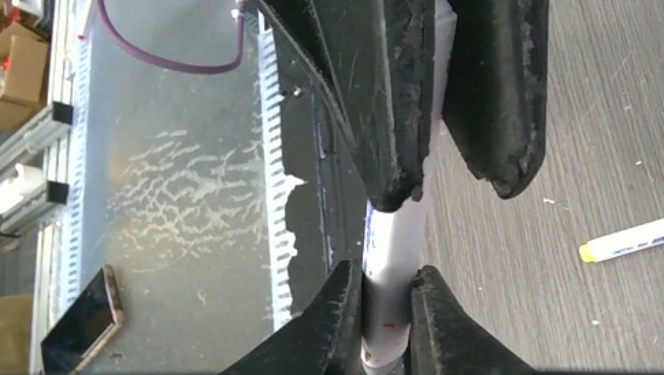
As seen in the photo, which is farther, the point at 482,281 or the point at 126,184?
the point at 126,184

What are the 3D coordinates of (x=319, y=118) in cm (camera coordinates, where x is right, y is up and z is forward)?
(-0.9, 5.9, 51.2)

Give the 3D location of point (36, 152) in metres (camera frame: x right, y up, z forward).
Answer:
(-0.420, 0.049, 0.898)

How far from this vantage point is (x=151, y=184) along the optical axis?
0.678 m

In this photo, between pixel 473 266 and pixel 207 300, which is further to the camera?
pixel 207 300

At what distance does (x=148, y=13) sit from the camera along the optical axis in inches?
29.95

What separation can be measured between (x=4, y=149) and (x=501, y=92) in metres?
0.978

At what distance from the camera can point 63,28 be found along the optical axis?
3.077ft

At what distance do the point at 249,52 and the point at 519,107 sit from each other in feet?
1.760

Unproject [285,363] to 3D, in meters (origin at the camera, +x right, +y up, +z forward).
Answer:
(-0.006, -0.025, 0.085)

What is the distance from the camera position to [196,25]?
2.223 ft

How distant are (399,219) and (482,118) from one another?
0.034 meters

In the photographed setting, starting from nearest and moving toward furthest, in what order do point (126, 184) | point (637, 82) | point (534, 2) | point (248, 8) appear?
1. point (534, 2)
2. point (637, 82)
3. point (248, 8)
4. point (126, 184)

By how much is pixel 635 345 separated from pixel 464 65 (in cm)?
27.5

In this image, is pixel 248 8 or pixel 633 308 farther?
pixel 248 8

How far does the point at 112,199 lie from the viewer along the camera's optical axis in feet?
2.393

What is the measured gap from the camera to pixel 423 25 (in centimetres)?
9.0

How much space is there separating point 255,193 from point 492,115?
469 mm

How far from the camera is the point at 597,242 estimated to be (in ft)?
1.066

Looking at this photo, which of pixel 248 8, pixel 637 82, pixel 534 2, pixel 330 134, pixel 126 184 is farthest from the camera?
pixel 126 184

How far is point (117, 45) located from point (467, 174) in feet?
1.873

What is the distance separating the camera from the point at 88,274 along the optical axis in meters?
0.735

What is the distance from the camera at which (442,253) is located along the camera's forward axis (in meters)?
0.403
